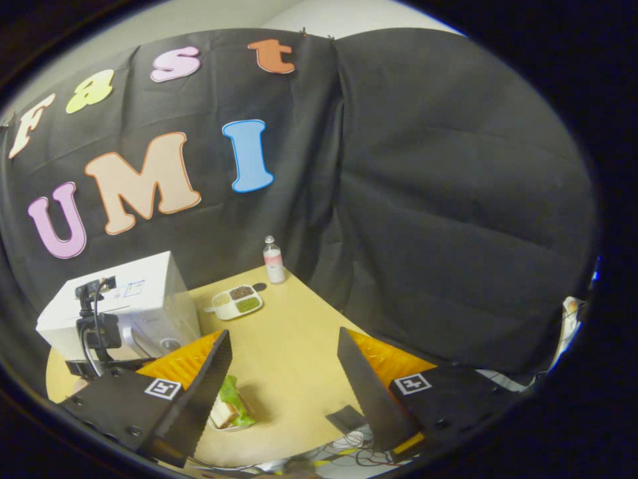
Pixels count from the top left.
**Between the yellow wooden table at <288, 325> and the microwave at <135, 300>, which is nearer the lens?**
the microwave

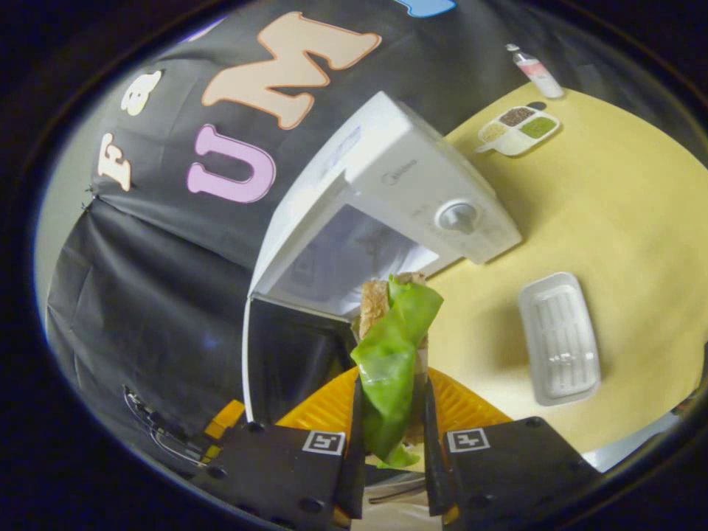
**Between the white tray at <558, 339> and the food at <392, 346>, which is nearer the lens?**
the food

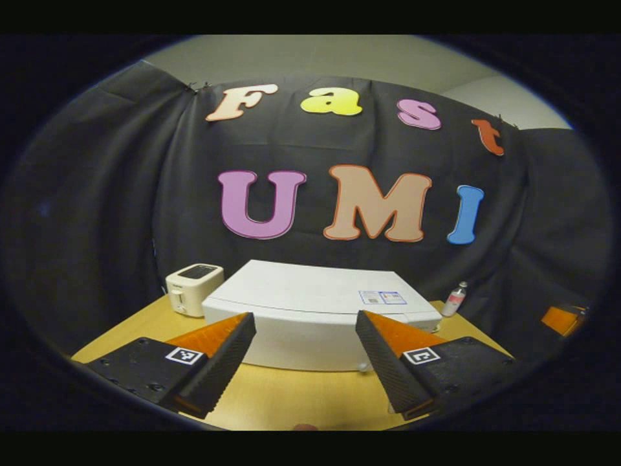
**Between the cream toaster at <193, 288> and the white microwave at <318, 310>, which is nearer the lens?**
the white microwave

